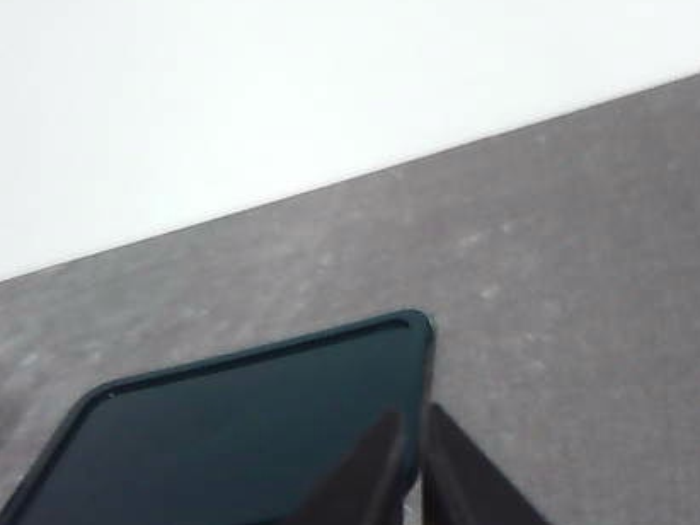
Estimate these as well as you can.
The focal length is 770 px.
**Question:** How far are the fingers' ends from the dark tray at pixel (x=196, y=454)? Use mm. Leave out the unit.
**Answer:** 367

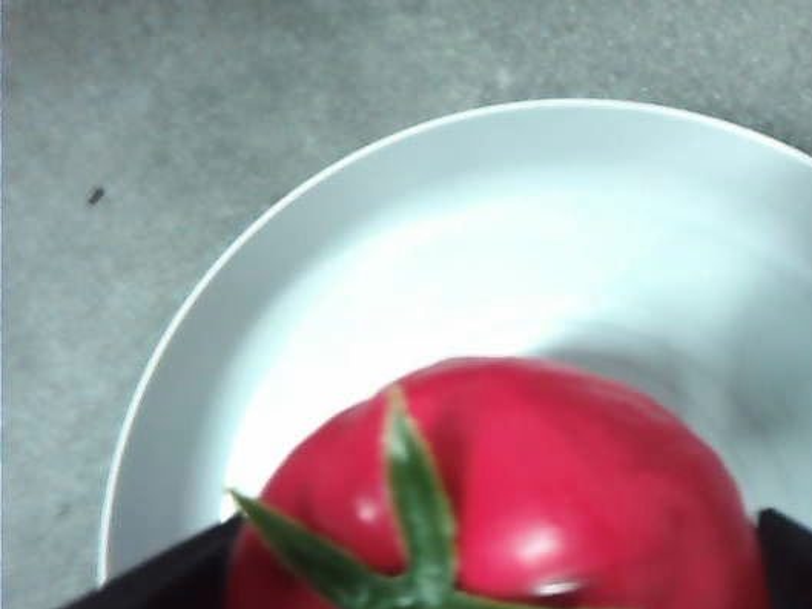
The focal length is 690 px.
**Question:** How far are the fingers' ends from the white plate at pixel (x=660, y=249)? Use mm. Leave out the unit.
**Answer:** 67

